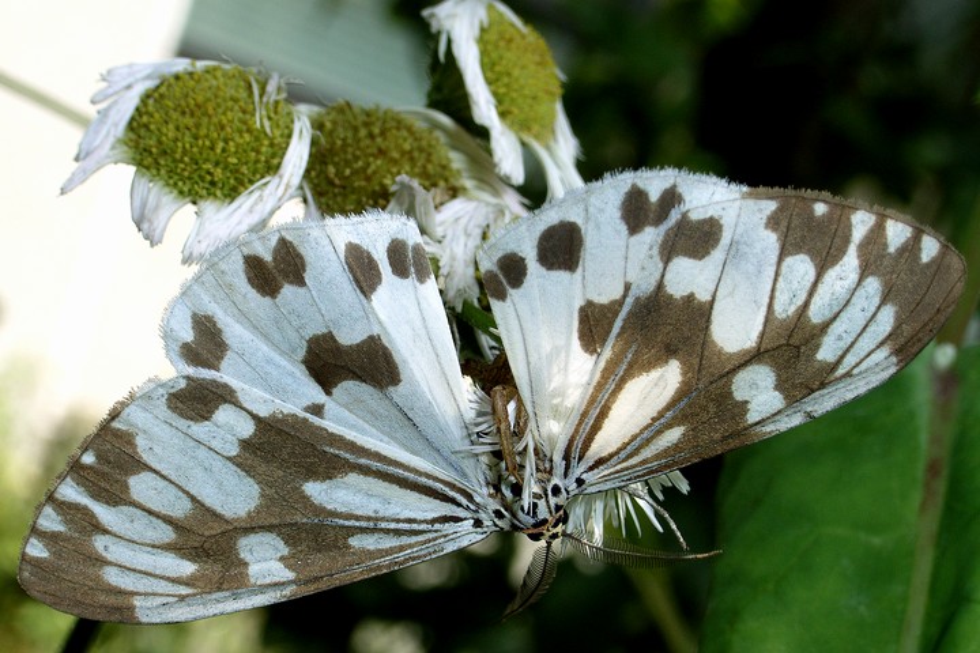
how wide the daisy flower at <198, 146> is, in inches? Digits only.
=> 0.5
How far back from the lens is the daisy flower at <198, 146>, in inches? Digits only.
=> 3.6
